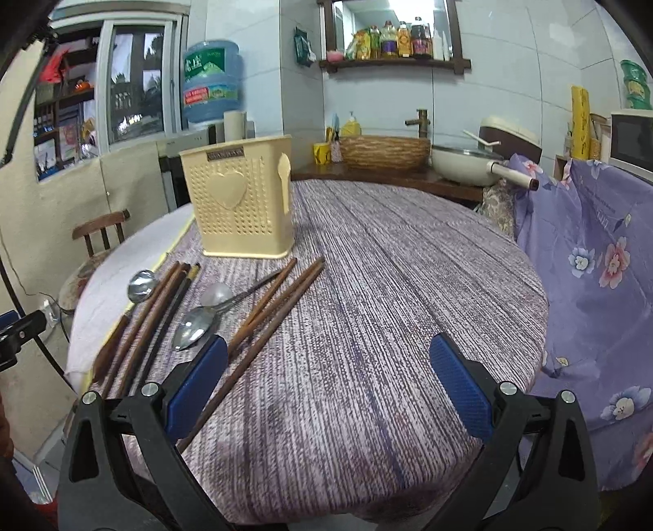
- Would you say point (142, 281) or point (389, 250) is farther from the camera?
- Point (389, 250) is farther.
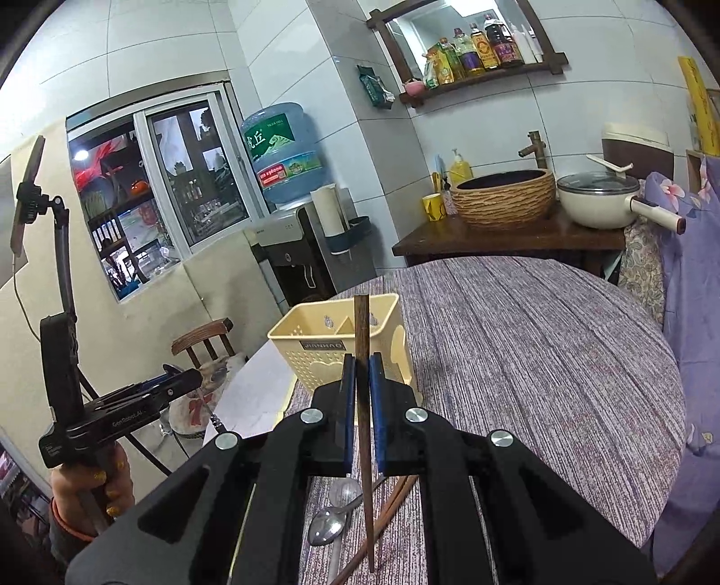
- Would you say point (552, 111) or point (283, 90) is farther from the camera?
- Point (283, 90) is farther.
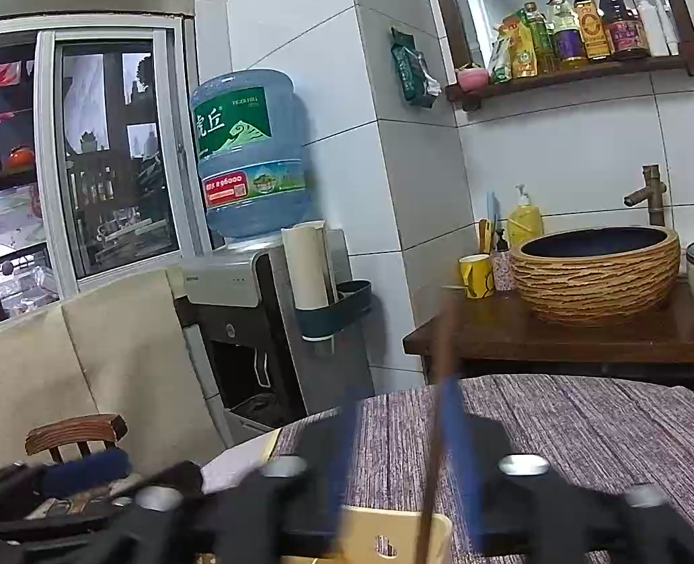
- Would you say point (516, 271) or point (335, 269) is farther from the camera?
- Point (335, 269) is farther.
